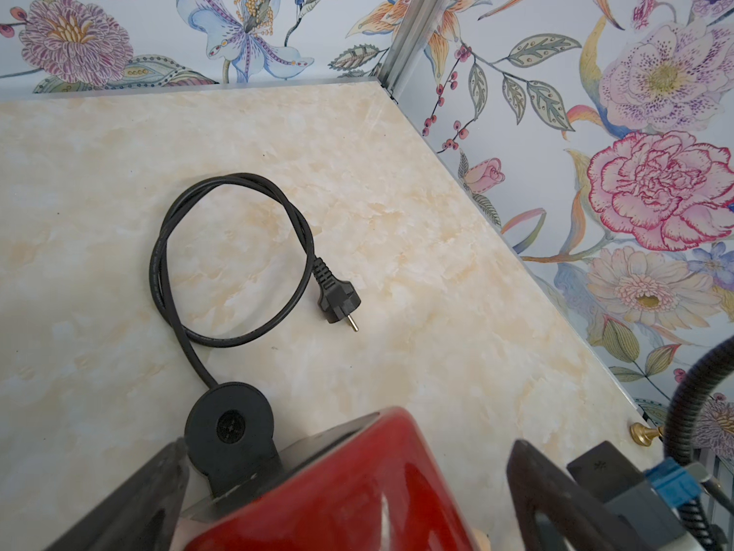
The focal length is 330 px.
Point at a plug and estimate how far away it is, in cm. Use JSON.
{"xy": [337, 305], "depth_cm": 30.4}
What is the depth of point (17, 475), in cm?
19.2
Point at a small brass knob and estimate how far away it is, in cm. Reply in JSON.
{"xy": [642, 433], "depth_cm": 39.8}
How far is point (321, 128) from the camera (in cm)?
45.0
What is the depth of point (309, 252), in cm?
32.7
